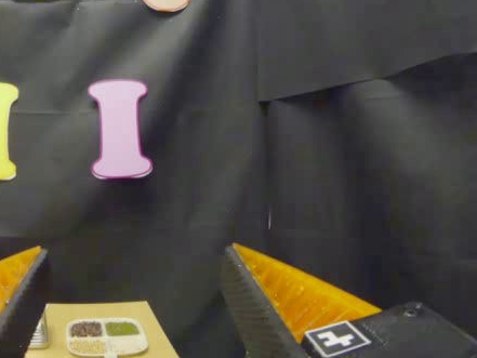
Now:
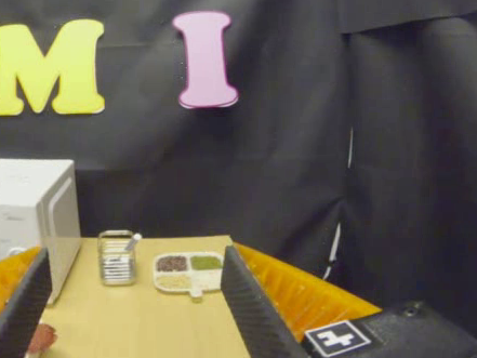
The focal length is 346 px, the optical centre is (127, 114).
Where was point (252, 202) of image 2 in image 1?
[168, 269]
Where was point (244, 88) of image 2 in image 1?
[159, 158]
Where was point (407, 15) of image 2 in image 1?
[327, 81]
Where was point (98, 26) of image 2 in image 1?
[14, 90]
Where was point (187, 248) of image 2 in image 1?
[102, 314]
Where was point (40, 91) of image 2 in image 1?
out of view
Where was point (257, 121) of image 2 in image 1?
[173, 190]
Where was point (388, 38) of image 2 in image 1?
[307, 104]
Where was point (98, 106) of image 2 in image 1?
[10, 173]
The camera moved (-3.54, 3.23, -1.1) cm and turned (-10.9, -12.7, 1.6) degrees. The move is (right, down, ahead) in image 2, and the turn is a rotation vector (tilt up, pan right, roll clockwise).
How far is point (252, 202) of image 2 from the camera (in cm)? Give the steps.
Match in image 1: (168, 269)
Lens distortion: too large to triangulate
Depth by eye ≈ 95.0 cm
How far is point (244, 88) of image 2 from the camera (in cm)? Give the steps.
Match in image 1: (159, 158)
Lens distortion: too large to triangulate
Depth by eye ≈ 94.4 cm
